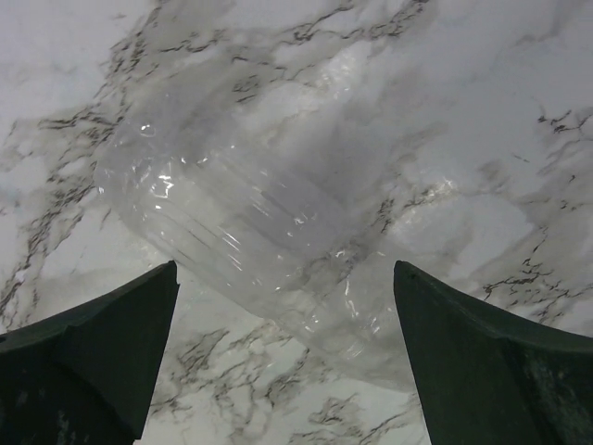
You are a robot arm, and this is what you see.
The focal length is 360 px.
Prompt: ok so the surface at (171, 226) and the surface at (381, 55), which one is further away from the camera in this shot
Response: The surface at (171, 226).

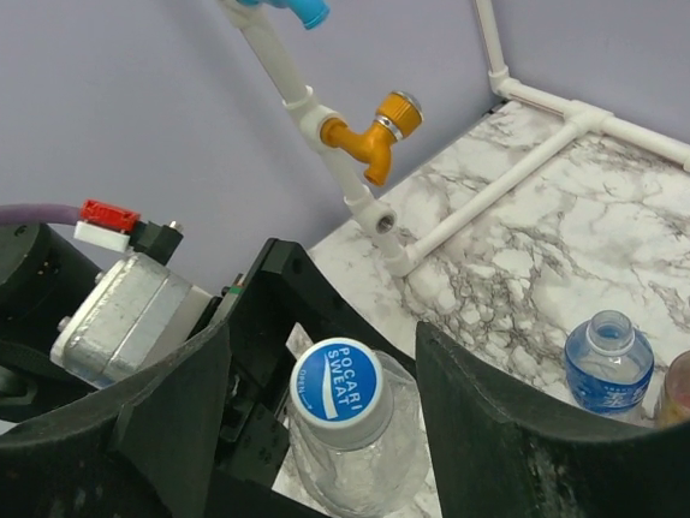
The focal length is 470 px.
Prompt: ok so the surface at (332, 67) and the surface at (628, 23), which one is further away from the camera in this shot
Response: The surface at (332, 67).

